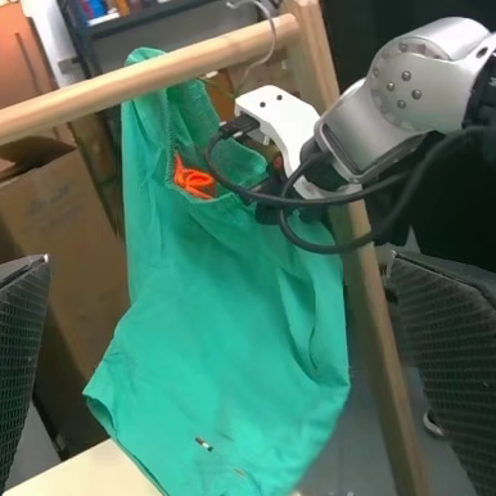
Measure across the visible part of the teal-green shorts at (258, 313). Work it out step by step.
Actual size ~ 20.1 cm
Opposite edges: (130, 297), (346, 325)
Size in pixels = sqrt((346 - 130)**2 + (325 - 297)**2) = 218 px
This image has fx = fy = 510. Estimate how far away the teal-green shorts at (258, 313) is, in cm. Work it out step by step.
Depth = focal length * actual size / size in pixels = 510 * 20.1 / 218 = 47.0 cm
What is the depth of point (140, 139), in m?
0.466
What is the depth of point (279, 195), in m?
0.382
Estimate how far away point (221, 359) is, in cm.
46.5
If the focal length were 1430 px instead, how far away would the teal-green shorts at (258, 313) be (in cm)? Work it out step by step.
Depth = focal length * actual size / size in pixels = 1430 * 20.1 / 218 = 131.8 cm
